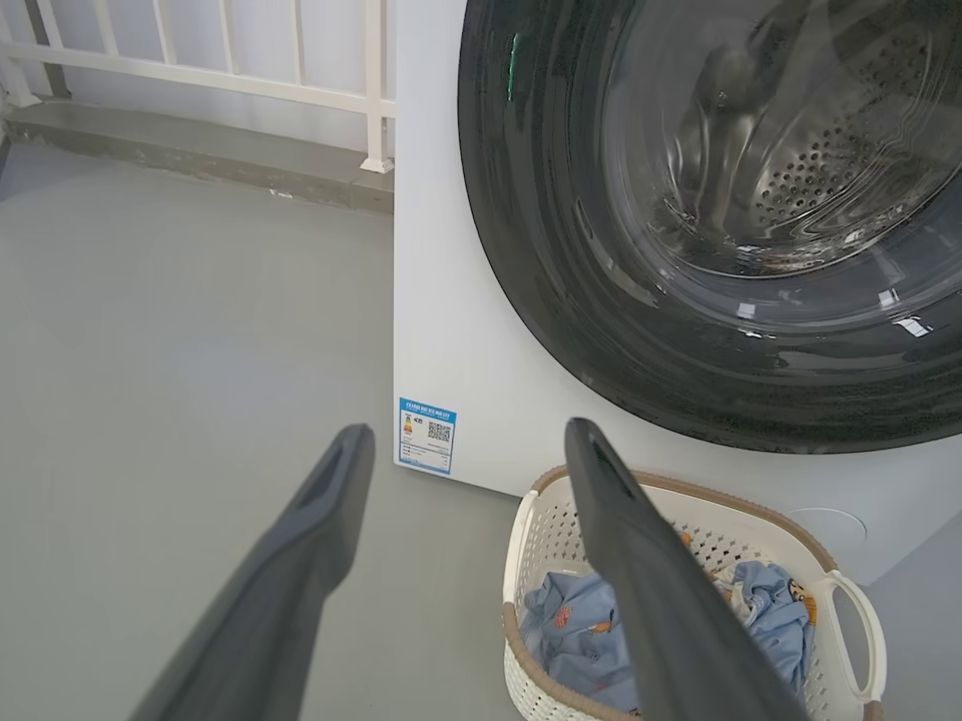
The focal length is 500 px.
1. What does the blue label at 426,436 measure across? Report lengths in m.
0.063 m
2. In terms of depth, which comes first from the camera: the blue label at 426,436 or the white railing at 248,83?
the blue label
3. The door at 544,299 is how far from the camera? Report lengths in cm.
37.8 cm
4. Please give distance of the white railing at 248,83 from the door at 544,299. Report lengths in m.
1.108 m
